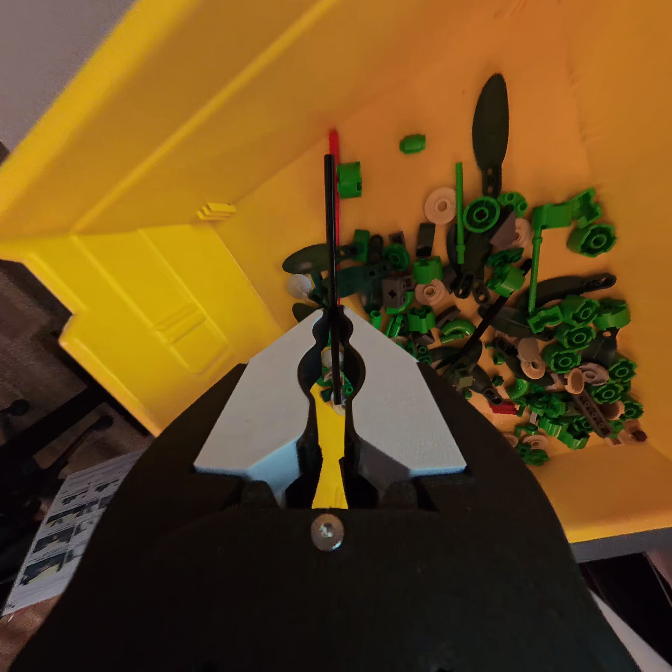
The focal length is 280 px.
1. Taking 1 inch as the threshold, is the spot at (581, 607) beyond it from the camera?
Yes.
2. Taking 3 inches as the threshold, is the spot at (330, 276) beyond it from the camera?
Yes.
3. Taking 3.8 inches as the threshold, is the spot at (209, 253) beyond it from the camera?
Yes.
4. Taking 10 inches as the threshold, is the spot at (634, 559) beyond it from the camera?
Yes.
5. Taking 11 inches as the threshold, is the spot at (396, 264) beyond it from the camera?
No.
6. Taking 7 inches as the threshold, is the spot at (392, 114) beyond it from the camera?
No.
7. Give me the direct distance from the spot at (330, 276) to the spot at (193, 649). (Unit: inches)
It's about 4.8 inches.
